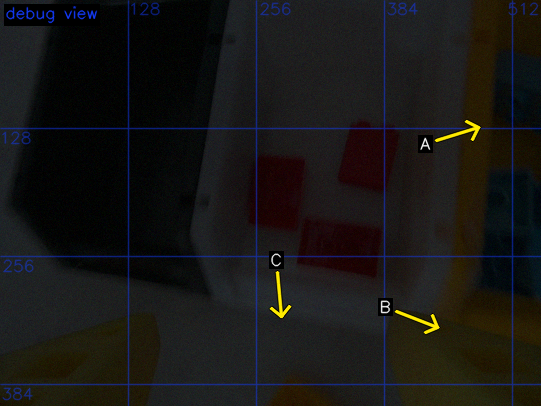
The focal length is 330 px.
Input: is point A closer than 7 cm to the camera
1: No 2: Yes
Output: 1: No
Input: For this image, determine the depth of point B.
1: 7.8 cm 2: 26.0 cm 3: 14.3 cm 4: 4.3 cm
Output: 1: 7.8 cm
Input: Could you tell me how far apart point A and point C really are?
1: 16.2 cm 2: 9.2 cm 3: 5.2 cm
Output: 1: 16.2 cm
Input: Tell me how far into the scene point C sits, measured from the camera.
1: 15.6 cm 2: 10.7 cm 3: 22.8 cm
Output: 3: 22.8 cm
